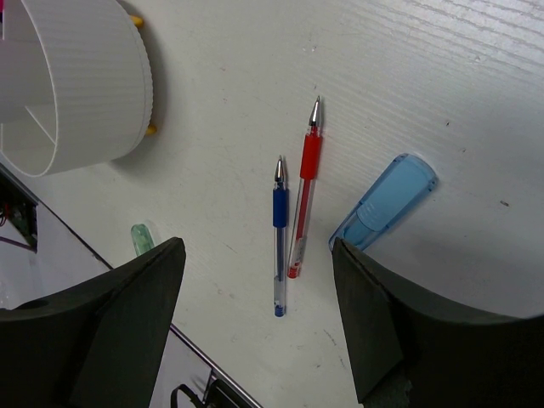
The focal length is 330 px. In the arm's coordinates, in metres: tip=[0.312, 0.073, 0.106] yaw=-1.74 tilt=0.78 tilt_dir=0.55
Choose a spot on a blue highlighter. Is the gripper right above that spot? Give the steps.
Blue highlighter: at (409, 178)
Where the gripper would land: (340, 195)
Error right in the picture ≈ 0.044 m
Error up in the picture ≈ 0.021 m
Picture right, in the arm's axes = (cos(yaw), sin(yaw)) = (cos(-1.74), sin(-1.74)) = (-0.168, -0.986)
Picture up, in the arm's axes = (-sin(yaw), cos(yaw)) = (0.986, -0.168)
Move = error right * picture right + error up * picture up = 0.044 * (-0.168, -0.986) + 0.021 * (0.986, -0.168) = (0.013, -0.047) m
New position = tip + move = (0.312, 0.073) + (0.013, -0.047) = (0.325, 0.026) m
Distance to move = sqrt(0.013^2 + (-0.047)^2) = 0.049 m
Lined up (within 0.02 m)? 0.049 >= 0.02, so no
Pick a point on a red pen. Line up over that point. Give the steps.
Red pen: at (312, 140)
Where the gripper would land: (340, 195)
Error right in the picture ≈ -0.019 m
Error up in the picture ≈ 0.036 m
Picture right, in the arm's axes = (cos(yaw), sin(yaw)) = (cos(-1.74), sin(-1.74)) = (-0.168, -0.986)
Picture up, in the arm's axes = (-sin(yaw), cos(yaw)) = (0.986, -0.168)
Move = error right * picture right + error up * picture up = -0.019 * (-0.168, -0.986) + 0.036 * (0.986, -0.168) = (0.039, 0.013) m
New position = tip + move = (0.312, 0.073) + (0.039, 0.013) = (0.351, 0.086) m
Distance to move = sqrt(0.039^2 + 0.013^2) = 0.041 m
Lined up before the move (within 0.02 m)? 0.041 >= 0.02, so no
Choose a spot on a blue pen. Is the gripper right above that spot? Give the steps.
Blue pen: at (280, 180)
Where the gripper would land: (340, 195)
Error right in the picture ≈ -0.045 m
Error up in the picture ≈ 0.004 m
Picture right, in the arm's axes = (cos(yaw), sin(yaw)) = (cos(-1.74), sin(-1.74)) = (-0.168, -0.986)
Picture up, in the arm's axes = (-sin(yaw), cos(yaw)) = (0.986, -0.168)
Move = error right * picture right + error up * picture up = -0.045 * (-0.168, -0.986) + 0.004 * (0.986, -0.168) = (0.012, 0.044) m
New position = tip + move = (0.312, 0.073) + (0.012, 0.044) = (0.324, 0.117) m
Distance to move = sqrt(0.012^2 + 0.044^2) = 0.046 m
Lined up (within 0.02 m)? 0.046 >= 0.02, so no
